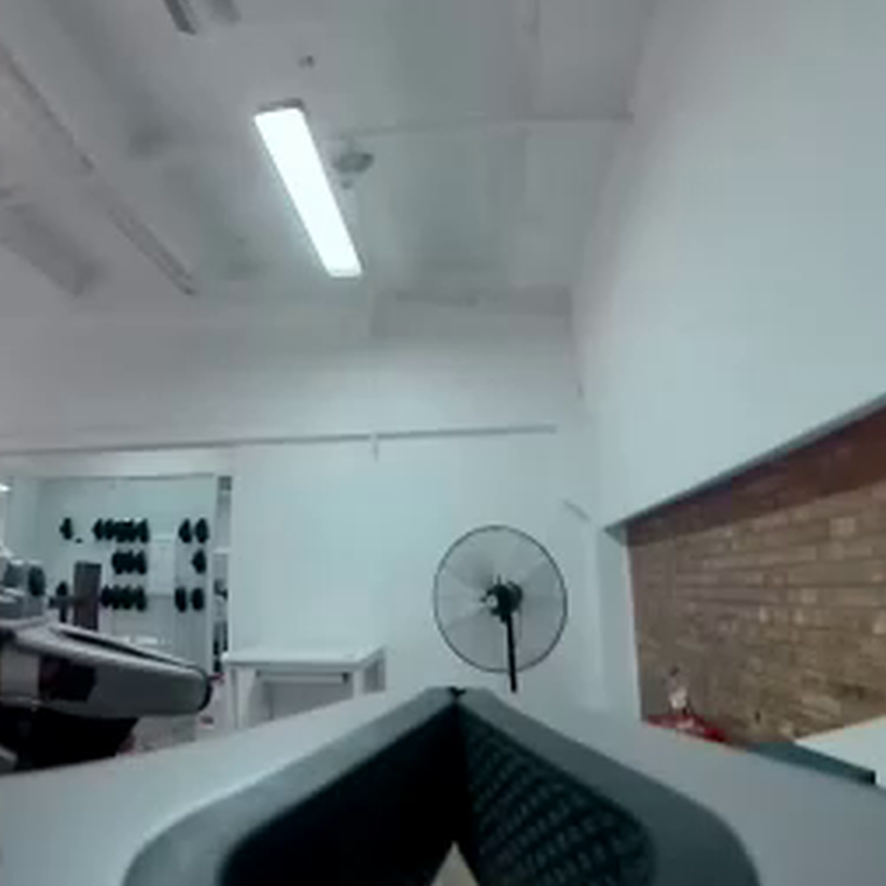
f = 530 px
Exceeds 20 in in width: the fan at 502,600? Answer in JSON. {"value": true}
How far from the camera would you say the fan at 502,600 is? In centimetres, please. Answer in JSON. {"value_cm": 279.4}
